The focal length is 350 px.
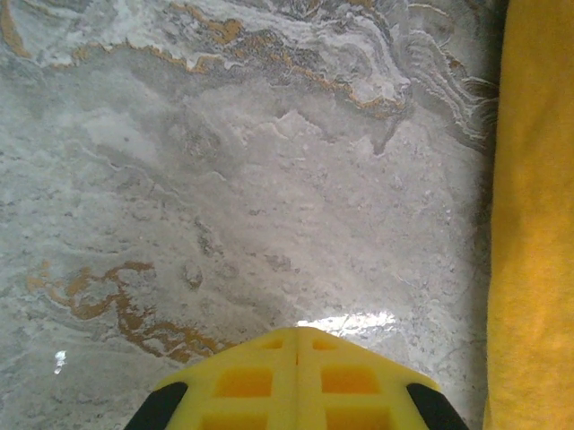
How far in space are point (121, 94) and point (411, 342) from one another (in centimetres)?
11.3

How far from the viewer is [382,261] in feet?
0.36

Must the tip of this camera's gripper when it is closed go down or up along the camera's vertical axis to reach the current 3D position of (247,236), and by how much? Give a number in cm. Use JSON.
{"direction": "up", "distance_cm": 2.9}

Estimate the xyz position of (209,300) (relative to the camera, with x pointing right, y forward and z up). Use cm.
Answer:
(-2.2, 9.4, -2.3)

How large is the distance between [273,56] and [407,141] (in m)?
0.05

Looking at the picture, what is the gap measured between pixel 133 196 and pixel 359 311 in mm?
73

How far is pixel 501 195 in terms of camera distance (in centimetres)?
10.8

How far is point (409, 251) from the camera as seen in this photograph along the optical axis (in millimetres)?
112

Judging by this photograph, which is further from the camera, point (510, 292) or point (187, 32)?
point (510, 292)

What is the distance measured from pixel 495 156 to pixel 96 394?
0.451 feet

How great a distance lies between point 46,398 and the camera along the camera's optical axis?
0.09 meters

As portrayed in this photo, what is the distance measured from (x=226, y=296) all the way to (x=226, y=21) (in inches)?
2.75

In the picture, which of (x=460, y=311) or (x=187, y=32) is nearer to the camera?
(x=187, y=32)

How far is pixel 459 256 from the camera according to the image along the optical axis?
0.12 m

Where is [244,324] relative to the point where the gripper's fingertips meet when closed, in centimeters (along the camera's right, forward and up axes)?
(-1.4, 0.5, 0.4)

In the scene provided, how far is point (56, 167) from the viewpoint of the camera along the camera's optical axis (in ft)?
0.26

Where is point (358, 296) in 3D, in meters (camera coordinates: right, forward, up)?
(0.021, 0.108, -0.025)

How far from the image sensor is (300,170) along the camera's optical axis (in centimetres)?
9.6

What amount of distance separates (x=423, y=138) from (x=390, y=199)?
0.02m

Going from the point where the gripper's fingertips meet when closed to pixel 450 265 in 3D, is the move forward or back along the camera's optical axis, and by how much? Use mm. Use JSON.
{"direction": "forward", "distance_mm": 25}

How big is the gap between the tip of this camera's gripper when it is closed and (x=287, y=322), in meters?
0.01

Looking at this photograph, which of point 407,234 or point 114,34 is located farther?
point 407,234

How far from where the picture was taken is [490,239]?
0.12 m

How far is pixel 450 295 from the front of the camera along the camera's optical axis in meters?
0.12

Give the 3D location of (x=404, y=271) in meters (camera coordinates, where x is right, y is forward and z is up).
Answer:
(0.036, 0.112, -0.018)
